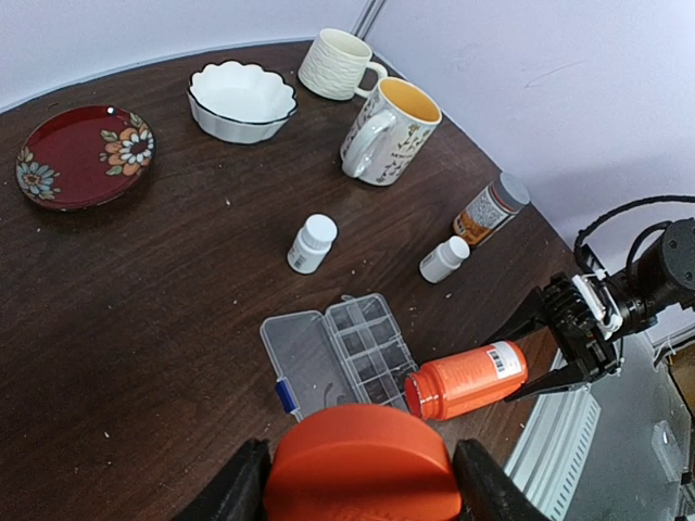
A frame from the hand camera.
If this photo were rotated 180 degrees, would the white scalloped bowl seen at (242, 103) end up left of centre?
no
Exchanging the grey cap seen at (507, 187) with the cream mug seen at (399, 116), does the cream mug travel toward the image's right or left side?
right
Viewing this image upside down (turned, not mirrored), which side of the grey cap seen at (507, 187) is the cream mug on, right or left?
right
